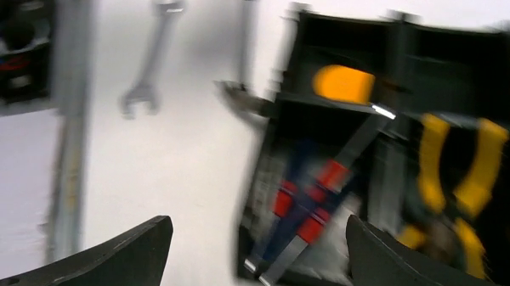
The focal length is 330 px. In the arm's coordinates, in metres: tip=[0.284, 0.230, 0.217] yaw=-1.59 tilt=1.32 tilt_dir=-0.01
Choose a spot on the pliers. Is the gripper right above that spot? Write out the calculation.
Pliers: at (460, 210)
Going straight down, the gripper lands at: (273, 282)
Error right in the picture: about 0.168 m
Error up in the picture: about 0.059 m
Picture right, in the arm's axes = (cos(yaw), sin(yaw)) = (cos(-1.59), sin(-1.59)) = (-0.019, -1.000)
Picture up, in the arm's axes = (-sin(yaw), cos(yaw)) = (1.000, -0.019)
Move = error right * picture right + error up * picture up = 0.168 * (-0.019, -1.000) + 0.059 * (1.000, -0.019) = (0.056, -0.169) m
Target = tip + move = (0.284, 0.230) + (0.056, -0.169) = (0.340, 0.061) m
Length of the move = sqrt(0.056^2 + (-0.169)^2) = 0.178 m
Lined up (within 0.02 m)? 0.178 >= 0.02, so no
